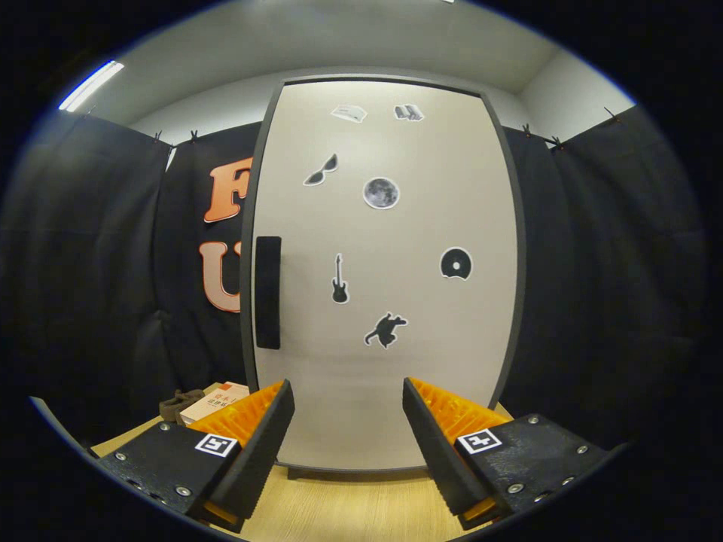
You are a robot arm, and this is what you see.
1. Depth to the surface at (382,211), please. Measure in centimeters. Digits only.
35.9
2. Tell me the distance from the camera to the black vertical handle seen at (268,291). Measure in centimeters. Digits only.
34.2
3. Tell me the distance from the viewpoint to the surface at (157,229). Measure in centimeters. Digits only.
89.4
